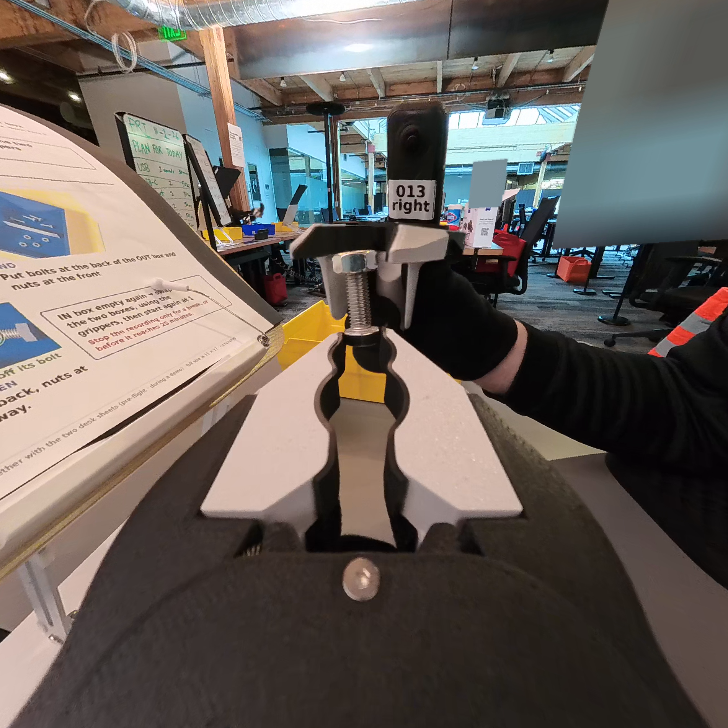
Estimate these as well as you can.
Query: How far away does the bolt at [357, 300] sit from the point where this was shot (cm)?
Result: 13.0 centimetres
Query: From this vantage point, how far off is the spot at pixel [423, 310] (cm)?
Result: 26.1 centimetres
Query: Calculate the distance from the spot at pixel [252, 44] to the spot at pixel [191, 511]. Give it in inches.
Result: 208.6 inches
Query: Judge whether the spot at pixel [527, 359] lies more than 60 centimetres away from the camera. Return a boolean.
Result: False
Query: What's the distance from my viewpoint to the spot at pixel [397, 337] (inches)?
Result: 4.9 inches
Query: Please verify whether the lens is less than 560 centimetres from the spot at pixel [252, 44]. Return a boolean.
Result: True
